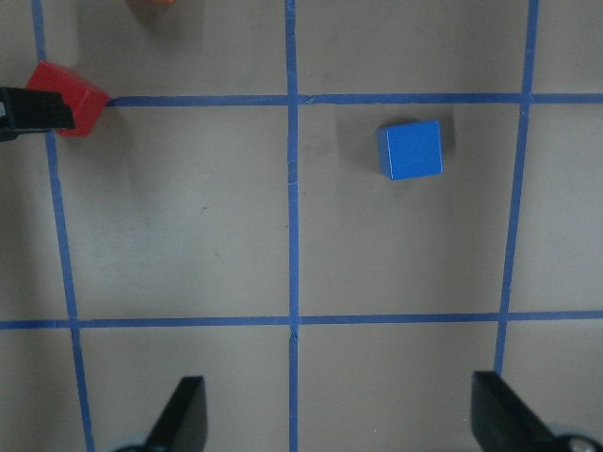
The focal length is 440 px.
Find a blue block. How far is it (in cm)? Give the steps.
Pixel: (409, 146)
Edges: (379, 154), (440, 147)
Apparent size = sqrt((440 - 379)^2 + (154 - 147)^2) = 61 px
True size: about 5.8 cm
Depth = focal length * true size / apparent size = 440 * 5.8 / 61 = 41.8 cm
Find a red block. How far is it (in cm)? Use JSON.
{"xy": [87, 99], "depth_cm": 39.5}
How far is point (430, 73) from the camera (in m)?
0.44
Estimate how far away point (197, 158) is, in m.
0.45
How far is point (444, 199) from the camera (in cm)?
46.8
